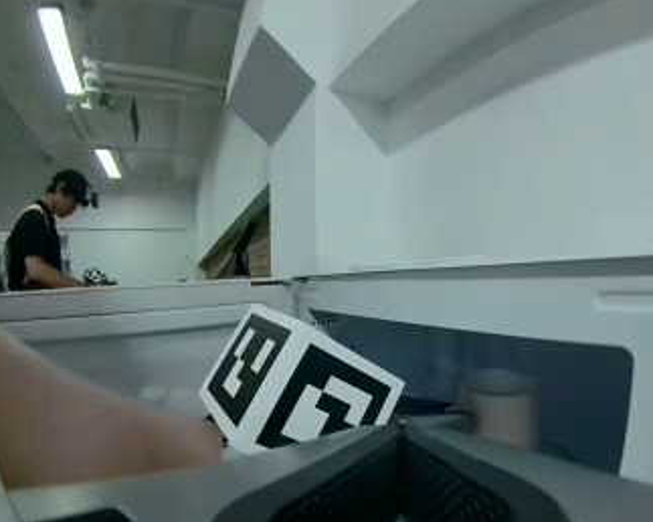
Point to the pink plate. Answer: I don't see any pink plate in this image.
Please report the distance between the lens and the spot at 255,191. Roughly is fine. Tell me briefly. Answer: Approximately 1.49m.
The cup is how far from the camera? Roughly is fine. Tell me briefly. Answer: Maybe 0.21m.
What distance is the spot at 280,31 from the camera at? Roughly is fine. Tell me briefly. Answer: Roughly 0.67m from the viewpoint.
